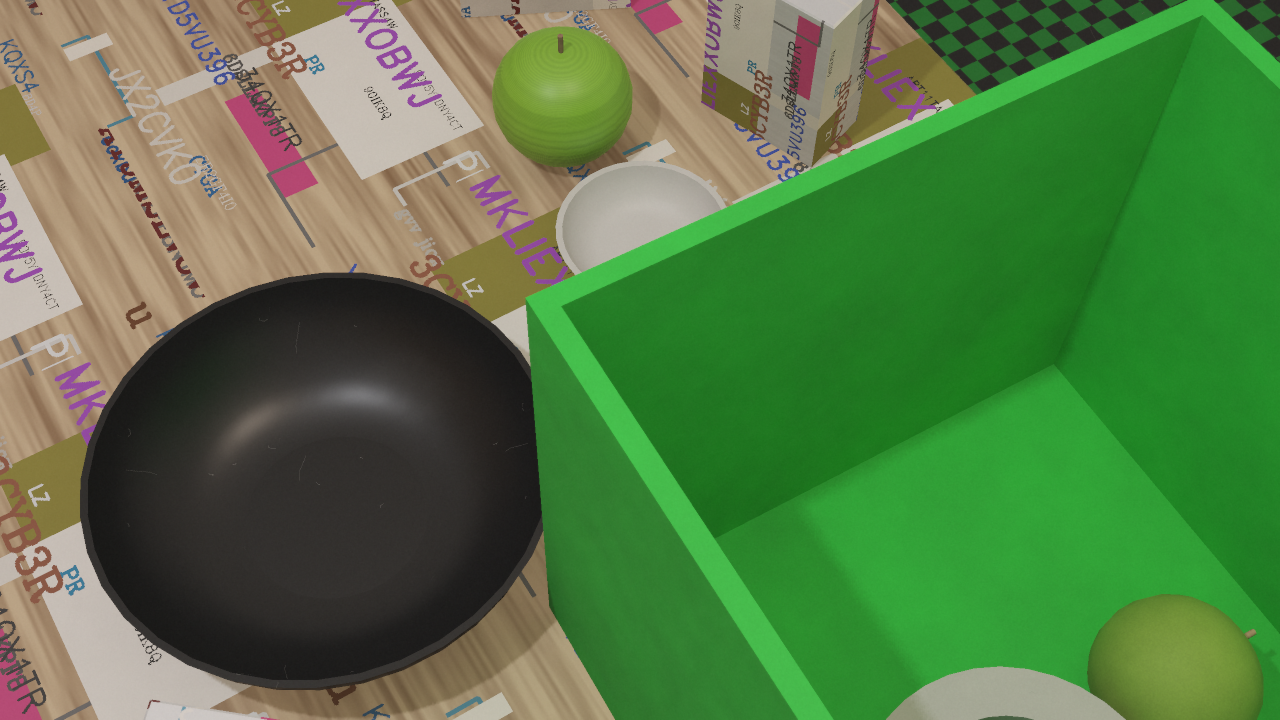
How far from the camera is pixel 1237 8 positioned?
1943 millimetres

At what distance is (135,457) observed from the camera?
66.1 cm

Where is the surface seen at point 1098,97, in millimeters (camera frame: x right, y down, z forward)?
(156, -89, 548)

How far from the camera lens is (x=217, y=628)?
634 mm

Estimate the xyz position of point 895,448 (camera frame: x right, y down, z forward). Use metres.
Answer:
(0.111, 0.038, 0.698)

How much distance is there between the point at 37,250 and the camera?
2.469ft

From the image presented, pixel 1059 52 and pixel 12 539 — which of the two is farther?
pixel 1059 52

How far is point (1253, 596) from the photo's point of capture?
0.659 meters

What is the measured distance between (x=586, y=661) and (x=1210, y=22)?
329 mm

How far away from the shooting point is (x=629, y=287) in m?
0.484

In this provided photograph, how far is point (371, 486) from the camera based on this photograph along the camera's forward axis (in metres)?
0.683

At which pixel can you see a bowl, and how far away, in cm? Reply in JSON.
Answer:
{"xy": [315, 481], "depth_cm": 68.4}

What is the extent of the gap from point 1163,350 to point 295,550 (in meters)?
0.362

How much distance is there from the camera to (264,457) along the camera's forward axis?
0.689 m

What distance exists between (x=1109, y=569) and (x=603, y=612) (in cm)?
23.2

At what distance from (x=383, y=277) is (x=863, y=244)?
0.774 ft

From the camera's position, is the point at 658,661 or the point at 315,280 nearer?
the point at 658,661

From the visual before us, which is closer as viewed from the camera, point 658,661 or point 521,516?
point 658,661
